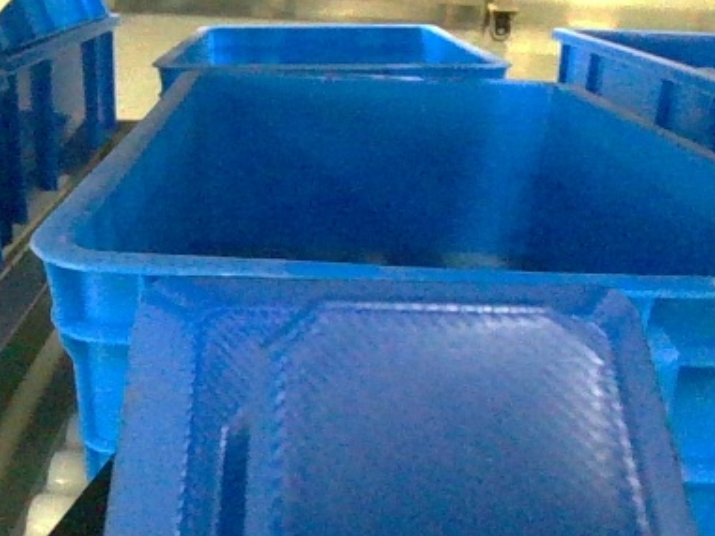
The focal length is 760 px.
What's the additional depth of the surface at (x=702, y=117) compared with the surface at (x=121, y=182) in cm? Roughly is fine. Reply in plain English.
38 centimeters, approximately.
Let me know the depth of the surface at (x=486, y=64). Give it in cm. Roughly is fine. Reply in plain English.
Looks like 73 centimeters.
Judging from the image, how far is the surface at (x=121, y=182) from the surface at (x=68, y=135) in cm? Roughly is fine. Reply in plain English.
About 55 centimeters apart.
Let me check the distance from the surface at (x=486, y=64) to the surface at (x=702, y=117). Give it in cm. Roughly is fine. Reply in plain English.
Around 20 centimeters.
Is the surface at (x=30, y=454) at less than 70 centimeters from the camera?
yes
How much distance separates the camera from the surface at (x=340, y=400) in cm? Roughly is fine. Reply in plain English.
Roughly 6 centimeters.
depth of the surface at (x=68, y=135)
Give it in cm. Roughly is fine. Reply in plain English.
82 centimeters.
